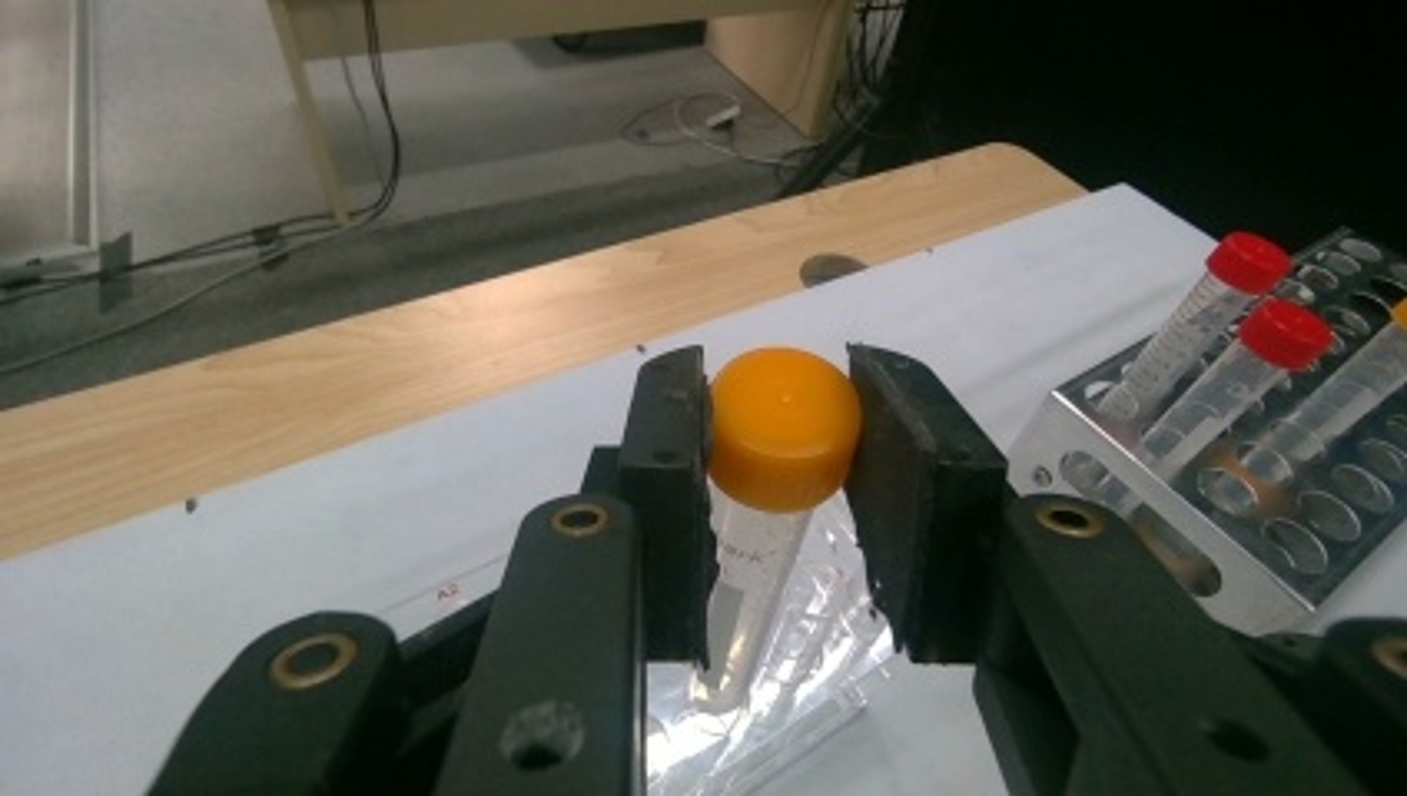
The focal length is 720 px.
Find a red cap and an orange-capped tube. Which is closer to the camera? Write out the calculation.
Red cap: at (1249, 260), depth: about 23.1 cm
Orange-capped tube: at (784, 393), depth: about 9.5 cm
Comparison: 9.5 < 23.1
Closer to the camera: orange-capped tube
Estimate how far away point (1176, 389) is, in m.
0.274
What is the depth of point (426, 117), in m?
1.829
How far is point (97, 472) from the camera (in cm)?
30.8
